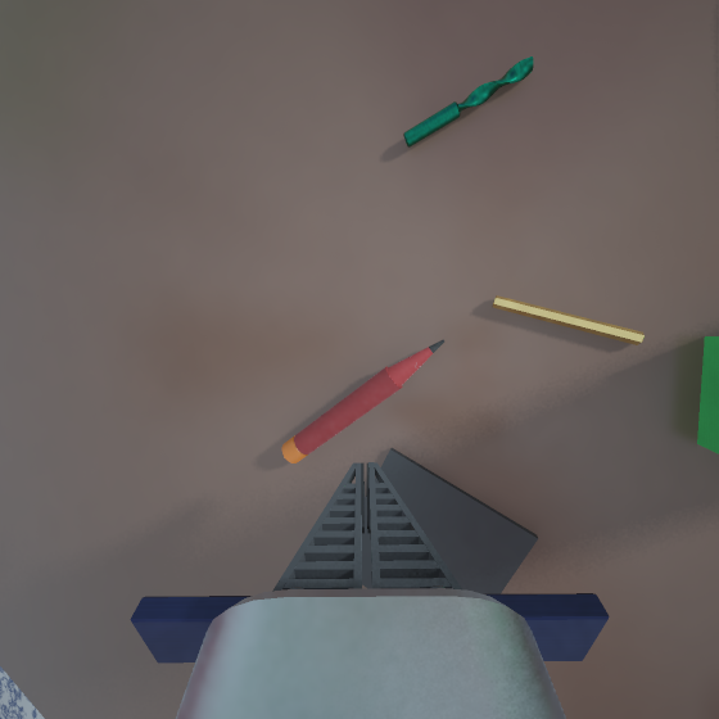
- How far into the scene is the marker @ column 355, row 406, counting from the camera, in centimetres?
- I'd estimate 20.3 cm.
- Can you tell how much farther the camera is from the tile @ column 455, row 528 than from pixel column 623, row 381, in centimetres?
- 3.0 cm behind.
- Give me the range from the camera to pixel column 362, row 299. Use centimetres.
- Depth: 21.3 cm.
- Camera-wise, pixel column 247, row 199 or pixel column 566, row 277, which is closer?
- Looks like pixel column 566, row 277.
